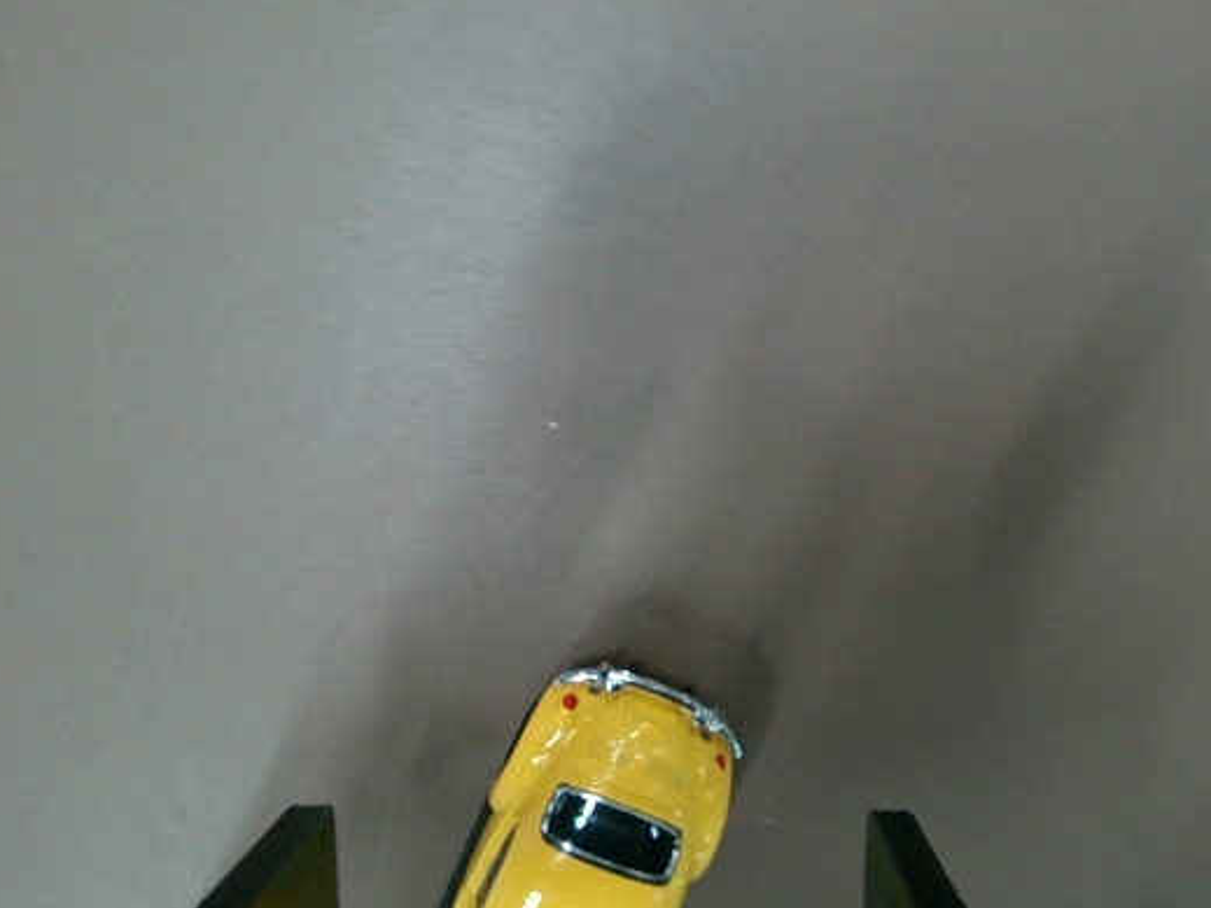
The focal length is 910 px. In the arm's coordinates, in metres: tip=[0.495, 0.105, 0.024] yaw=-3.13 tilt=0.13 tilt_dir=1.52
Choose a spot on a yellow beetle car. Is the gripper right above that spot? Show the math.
Yellow beetle car: pixel (584, 878)
Spot straight below the gripper: (605, 813)
Error right in the picture: about -0.004 m
Error up in the picture: about -0.011 m
Picture right, in the arm's axes = (cos(yaw), sin(yaw)) = (cos(-3.13), sin(-3.13)) = (-1.000, -0.012)
Picture up, in the arm's axes = (-sin(yaw), cos(yaw)) = (0.012, -1.000)
Move = error right * picture right + error up * picture up = -0.004 * (-1.000, -0.012) + (-0.011) * (0.012, -1.000) = (0.004, 0.011) m
Target = tip + move = (0.495, 0.105) + (0.004, 0.011) = (0.499, 0.116) m
Distance to move = sqrt(0.004^2 + 0.011^2) = 0.012 m
Lined up (within 0.02 m)? 0.012 < 0.02, so yes
